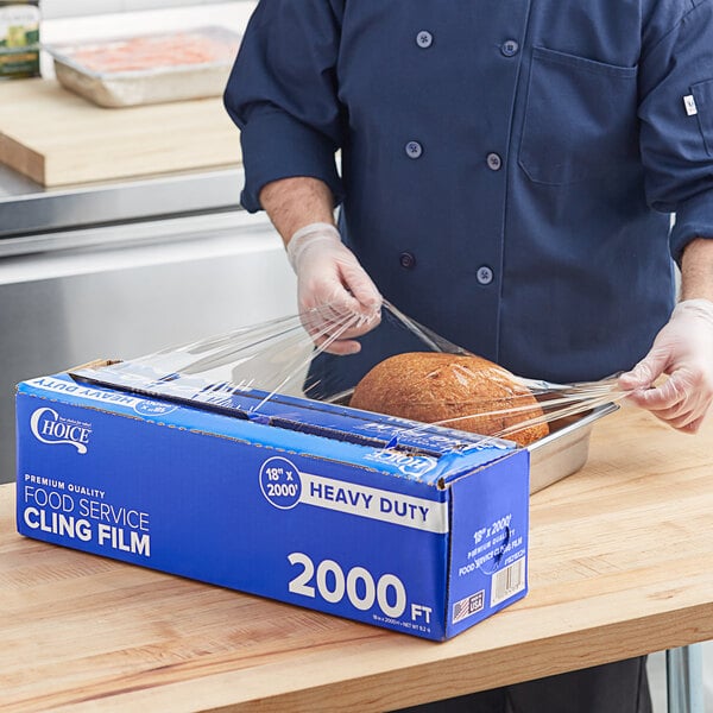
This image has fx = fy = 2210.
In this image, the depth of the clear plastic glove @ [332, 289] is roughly 2.4 m.
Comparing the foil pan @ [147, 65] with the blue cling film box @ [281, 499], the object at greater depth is the foil pan.
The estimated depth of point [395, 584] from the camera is 1.9 m.
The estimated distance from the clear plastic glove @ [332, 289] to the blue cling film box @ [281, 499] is 0.5 m.
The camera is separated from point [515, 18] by 2.4 m.
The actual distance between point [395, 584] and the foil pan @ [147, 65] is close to 1.7 m.
